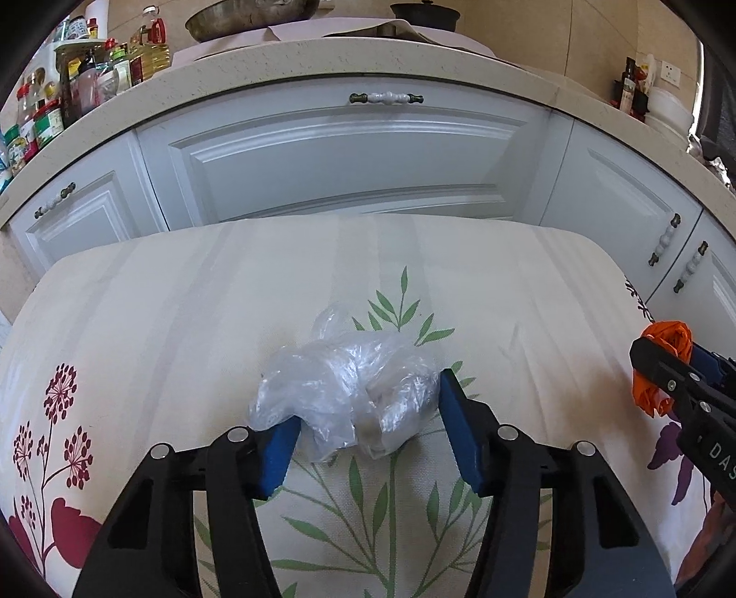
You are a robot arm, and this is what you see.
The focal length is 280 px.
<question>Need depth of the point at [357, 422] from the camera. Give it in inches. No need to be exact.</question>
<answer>About 4 inches.</answer>
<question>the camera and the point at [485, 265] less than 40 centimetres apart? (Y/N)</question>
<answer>Y.</answer>
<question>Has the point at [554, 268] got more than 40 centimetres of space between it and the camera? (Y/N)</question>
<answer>N.</answer>
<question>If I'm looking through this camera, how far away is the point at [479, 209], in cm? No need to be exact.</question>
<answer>About 60 centimetres.</answer>
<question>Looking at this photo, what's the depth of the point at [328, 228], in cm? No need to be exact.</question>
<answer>About 22 centimetres.</answer>
